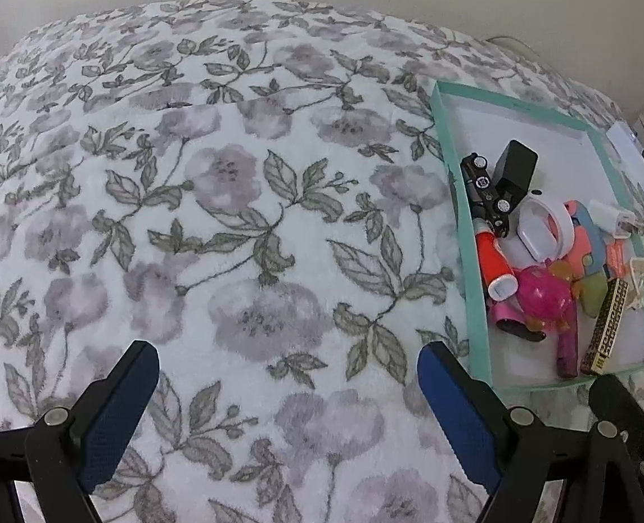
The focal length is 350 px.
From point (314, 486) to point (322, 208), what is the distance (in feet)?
0.649

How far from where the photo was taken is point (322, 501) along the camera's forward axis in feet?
0.575

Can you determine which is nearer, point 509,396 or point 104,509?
point 104,509

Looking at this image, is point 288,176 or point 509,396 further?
point 288,176

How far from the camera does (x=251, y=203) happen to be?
0.862 feet

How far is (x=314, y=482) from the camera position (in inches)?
7.10

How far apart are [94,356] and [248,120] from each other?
24.5cm

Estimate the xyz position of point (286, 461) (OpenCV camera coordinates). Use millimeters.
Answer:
(-19, 122, 185)

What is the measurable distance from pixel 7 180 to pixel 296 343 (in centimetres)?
36.8

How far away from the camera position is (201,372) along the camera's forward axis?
0.672ft

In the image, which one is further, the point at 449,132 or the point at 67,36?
the point at 67,36

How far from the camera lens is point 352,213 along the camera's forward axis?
0.265 metres

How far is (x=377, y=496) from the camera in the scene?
0.178m

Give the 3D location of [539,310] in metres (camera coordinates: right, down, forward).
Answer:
(0.140, 0.032, 0.188)

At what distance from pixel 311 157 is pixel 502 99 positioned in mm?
231

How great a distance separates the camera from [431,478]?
184 mm

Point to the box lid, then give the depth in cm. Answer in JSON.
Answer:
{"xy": [470, 257], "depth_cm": 23.2}

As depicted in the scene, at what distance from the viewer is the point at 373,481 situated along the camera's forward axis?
18.3 cm
